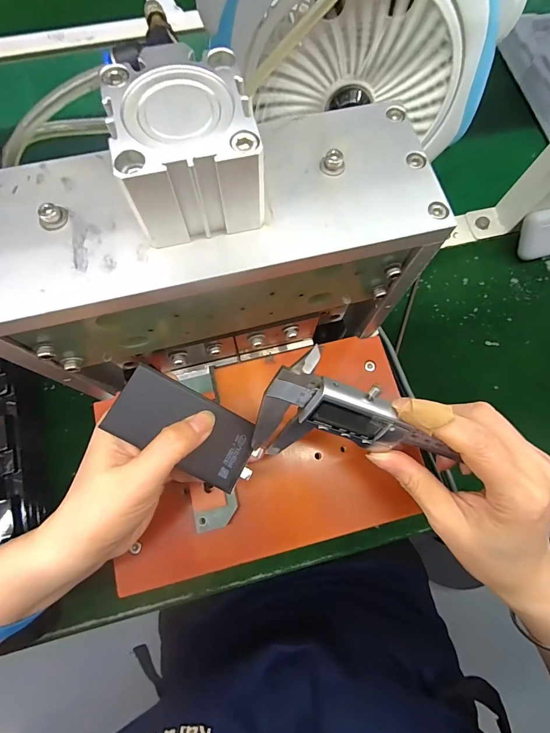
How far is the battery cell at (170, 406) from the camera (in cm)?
21.5
